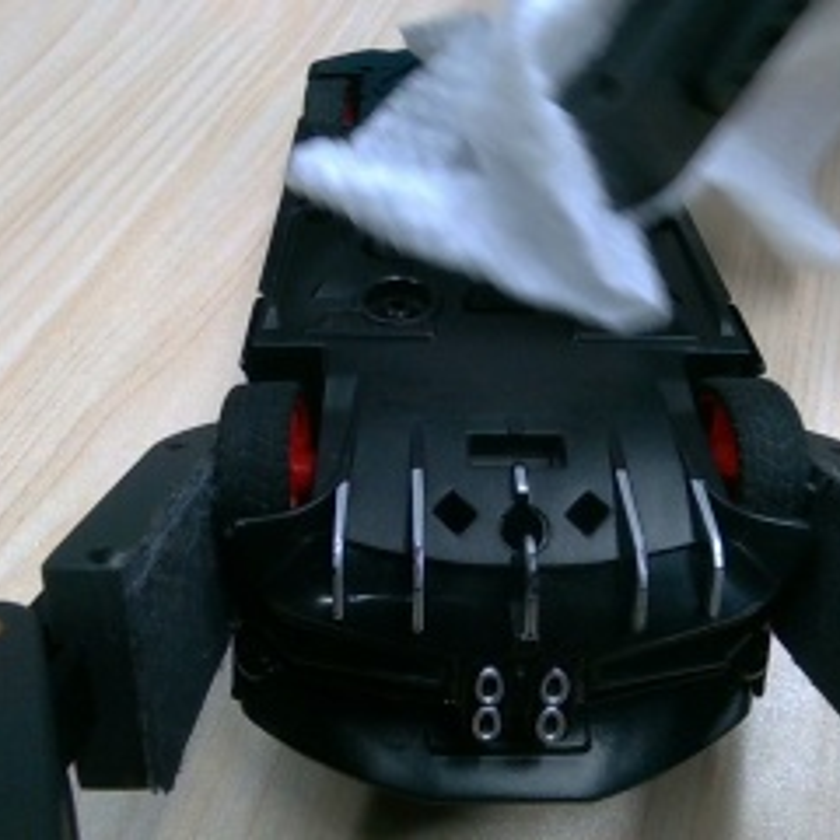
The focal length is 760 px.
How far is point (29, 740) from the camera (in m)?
0.047
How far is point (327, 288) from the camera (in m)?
0.098
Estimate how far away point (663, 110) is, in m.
0.096
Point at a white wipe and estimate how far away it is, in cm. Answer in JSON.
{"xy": [463, 176], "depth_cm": 9.5}
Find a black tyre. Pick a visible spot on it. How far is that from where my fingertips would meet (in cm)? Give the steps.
Where the fingertips would meet: at (495, 470), depth ≈ 11.4 cm
Black tyre: at (747, 411), depth ≈ 8.1 cm
Forward = object depth - fingertip depth = 8.1 - 11.4 = -3.3 cm
Right of the fingertips ≈ 2.4 cm
Down from the fingertips ≈ -0.8 cm
Distance = √(forward² + right² + down²) = √((-3.3)² + 2.4² + (-0.8)²) = 4.2 cm
